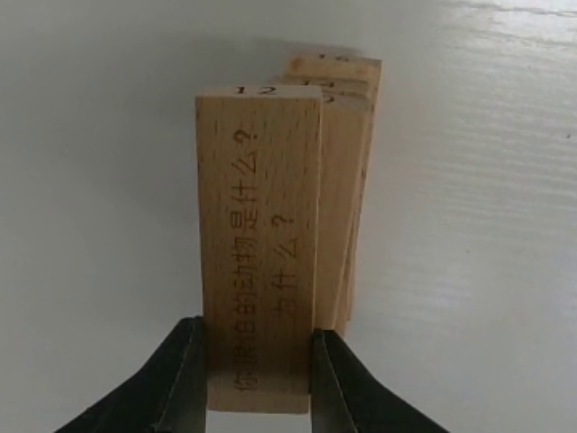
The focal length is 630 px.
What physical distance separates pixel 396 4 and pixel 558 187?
2.85 inches

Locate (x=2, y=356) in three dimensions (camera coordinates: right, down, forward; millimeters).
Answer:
(-115, 56, 246)

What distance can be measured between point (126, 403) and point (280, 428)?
15.7 centimetres

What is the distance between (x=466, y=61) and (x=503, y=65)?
1.0 centimetres

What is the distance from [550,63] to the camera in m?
0.180

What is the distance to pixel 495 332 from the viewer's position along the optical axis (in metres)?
0.211

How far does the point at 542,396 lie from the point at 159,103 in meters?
0.162

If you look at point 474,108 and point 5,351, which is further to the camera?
point 5,351

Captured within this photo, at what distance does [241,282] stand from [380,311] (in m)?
0.091

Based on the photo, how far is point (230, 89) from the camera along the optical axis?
12.9 centimetres

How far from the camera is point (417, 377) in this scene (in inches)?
8.72

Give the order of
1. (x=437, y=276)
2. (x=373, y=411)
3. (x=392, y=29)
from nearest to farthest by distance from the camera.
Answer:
(x=373, y=411) → (x=392, y=29) → (x=437, y=276)

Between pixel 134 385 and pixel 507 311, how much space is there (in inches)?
5.69

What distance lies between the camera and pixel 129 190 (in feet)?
0.698

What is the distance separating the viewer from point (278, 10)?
0.608 feet

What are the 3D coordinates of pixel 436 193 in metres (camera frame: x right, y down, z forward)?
(0.045, -0.007, 0.198)

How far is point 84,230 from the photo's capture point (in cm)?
22.1

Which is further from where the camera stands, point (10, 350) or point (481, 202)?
point (10, 350)

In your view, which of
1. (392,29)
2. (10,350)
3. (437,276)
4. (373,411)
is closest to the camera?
(373,411)

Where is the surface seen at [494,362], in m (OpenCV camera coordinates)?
(0.070, 0.050, 0.215)

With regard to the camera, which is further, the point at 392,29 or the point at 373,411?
the point at 392,29

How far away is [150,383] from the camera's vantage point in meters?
0.101

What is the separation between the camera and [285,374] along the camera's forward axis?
0.473ft
